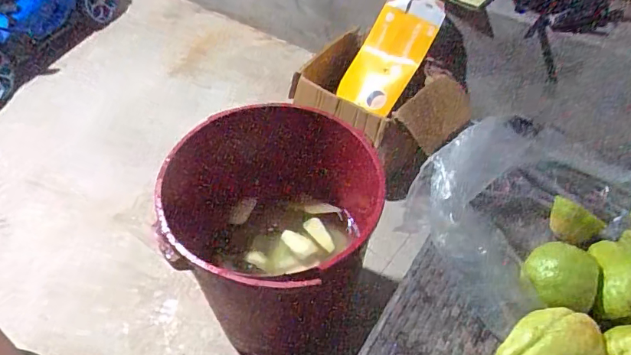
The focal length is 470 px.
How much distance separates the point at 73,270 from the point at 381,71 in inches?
46.84

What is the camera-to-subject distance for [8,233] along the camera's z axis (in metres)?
1.483

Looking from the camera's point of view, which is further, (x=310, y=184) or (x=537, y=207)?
(x=310, y=184)

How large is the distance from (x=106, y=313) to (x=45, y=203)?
1.711 feet

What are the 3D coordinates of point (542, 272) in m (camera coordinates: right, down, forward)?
(0.257, 0.108, 0.528)

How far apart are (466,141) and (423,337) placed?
258mm

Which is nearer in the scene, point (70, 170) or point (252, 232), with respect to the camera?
point (252, 232)

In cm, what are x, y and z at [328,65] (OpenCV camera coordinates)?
(5.1, -45.1, 187.2)

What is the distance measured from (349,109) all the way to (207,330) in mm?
751

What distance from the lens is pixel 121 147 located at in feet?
6.006

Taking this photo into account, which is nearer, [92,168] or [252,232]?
[252,232]

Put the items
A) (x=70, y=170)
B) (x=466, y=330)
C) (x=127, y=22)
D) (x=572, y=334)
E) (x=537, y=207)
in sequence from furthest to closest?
(x=127, y=22) → (x=70, y=170) → (x=537, y=207) → (x=466, y=330) → (x=572, y=334)

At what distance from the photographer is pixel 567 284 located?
0.507 metres

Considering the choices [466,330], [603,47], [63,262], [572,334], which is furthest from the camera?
[63,262]

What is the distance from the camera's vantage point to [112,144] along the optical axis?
6.077 feet

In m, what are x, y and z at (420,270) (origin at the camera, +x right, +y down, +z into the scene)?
(0.134, 0.119, 0.595)

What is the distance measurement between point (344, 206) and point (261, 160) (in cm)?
23.9

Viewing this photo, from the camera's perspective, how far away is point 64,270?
1438 millimetres

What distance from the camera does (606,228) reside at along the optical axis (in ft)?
1.971

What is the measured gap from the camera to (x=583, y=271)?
1.649 ft

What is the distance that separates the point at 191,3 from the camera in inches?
90.53

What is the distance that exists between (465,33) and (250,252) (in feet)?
3.192

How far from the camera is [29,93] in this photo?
1878 millimetres
